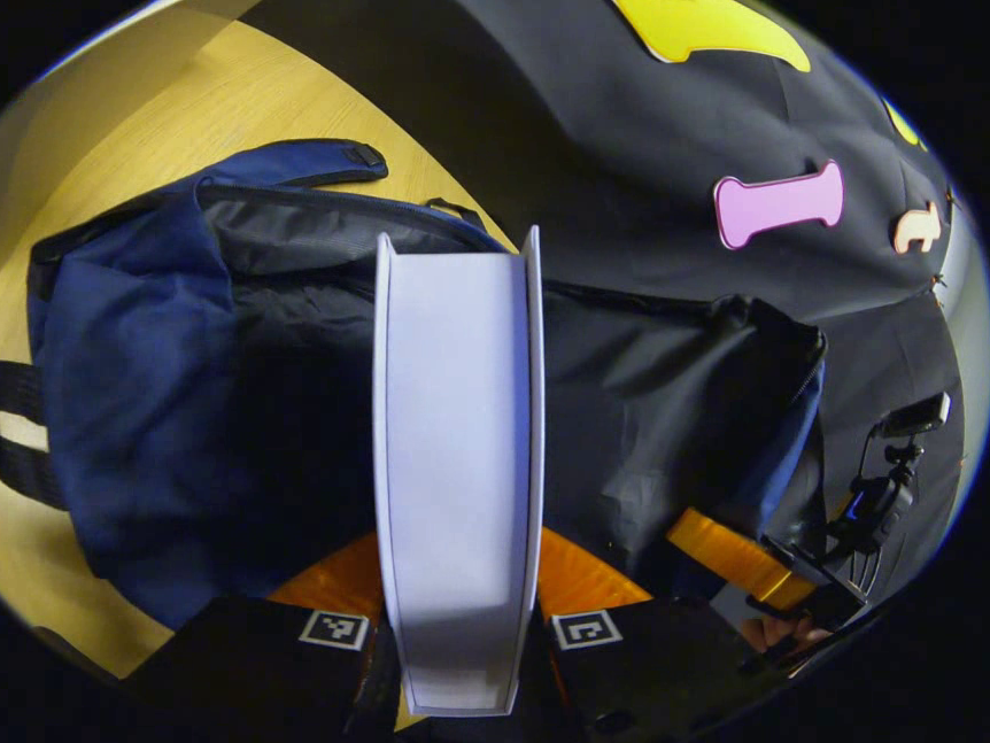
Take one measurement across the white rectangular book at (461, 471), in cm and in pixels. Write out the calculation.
True size: about 4.3 cm
Opposite edges: (374, 471), (543, 471)
Size in pixels = 543 - 374 = 169 px
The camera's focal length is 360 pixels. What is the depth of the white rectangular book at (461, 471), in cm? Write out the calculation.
Depth = focal length * true size / size in pixels = 360 * 4.3 / 169 = 9.2 cm
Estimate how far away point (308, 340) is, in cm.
17.6
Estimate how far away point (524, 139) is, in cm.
35.3
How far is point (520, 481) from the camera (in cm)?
8.8
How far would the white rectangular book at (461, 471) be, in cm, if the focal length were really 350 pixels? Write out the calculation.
Depth = focal length * true size / size in pixels = 350 * 4.3 / 169 = 8.9 cm
